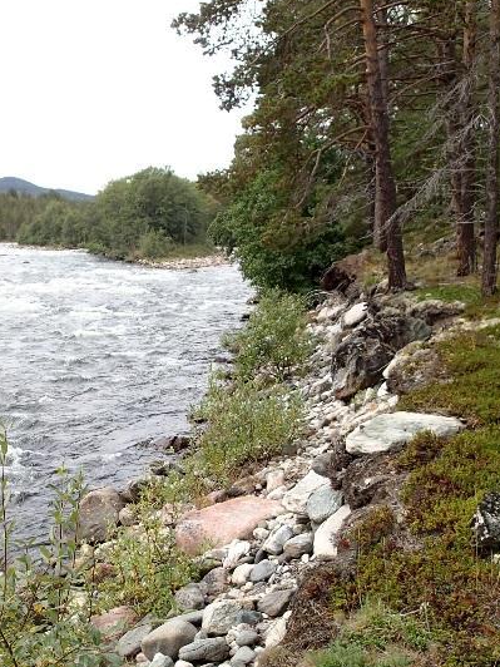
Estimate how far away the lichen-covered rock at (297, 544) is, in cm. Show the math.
Edges: (282, 552), (313, 540)
Physical span: about 35.2 cm
Span in pixels = sqrt((313 - 282)^2 + (552 - 540)^2) = 33 px
Focal length: about 620 px
Depth = focal length * physical span / span in pixels = 620 * 35.2 / 33 = 661.3 cm
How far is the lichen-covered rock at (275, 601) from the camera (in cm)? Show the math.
Edges: (256, 603), (289, 602)
Physical span: about 30.2 cm
Span in pixels = sqrt((289 - 256)^2 + (603 - 602)^2) = 33 px
Depth = focal length * physical span / span in pixels = 620 * 30.2 / 33 = 567.4 cm
